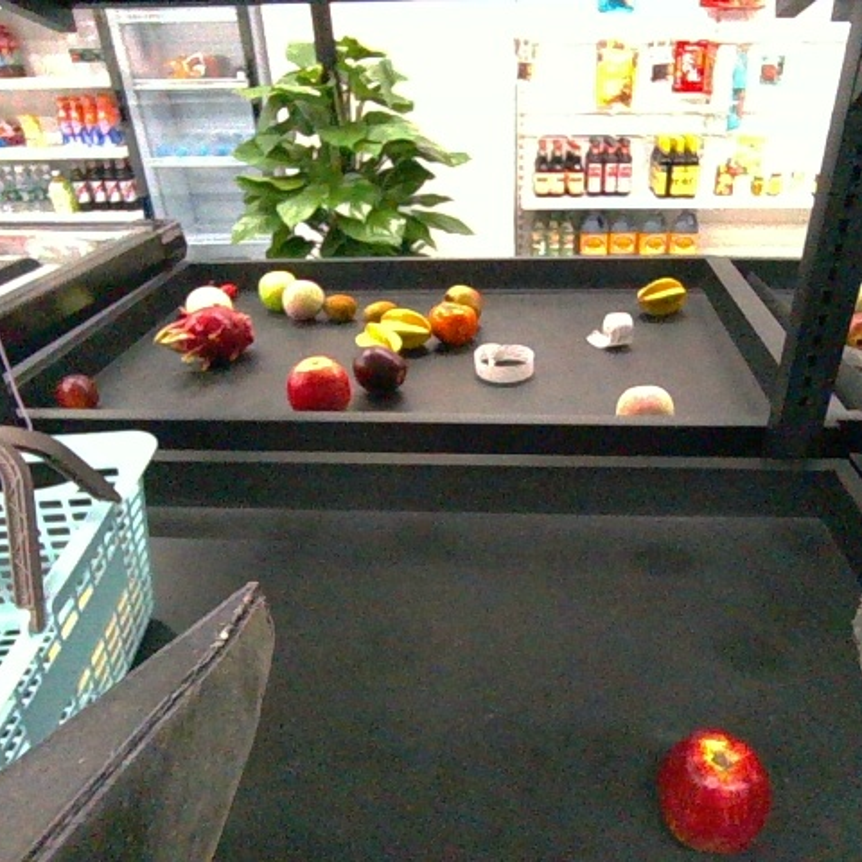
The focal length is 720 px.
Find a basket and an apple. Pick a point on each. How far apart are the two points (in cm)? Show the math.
Basket: at (31, 579), depth ≈ 43.4 cm
Apple: at (318, 385), depth ≈ 103.1 cm
Offset across the image ≈ 16.8 cm
Depth offset = 103.1 − 43.4 = 59.7 cm
Distance = √(offset across the image² + depth offset²) = √(16.8² + 59.7²) = 62.0 cm
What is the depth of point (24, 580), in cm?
43.2
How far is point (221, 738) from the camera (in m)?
0.084
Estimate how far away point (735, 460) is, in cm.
83.4
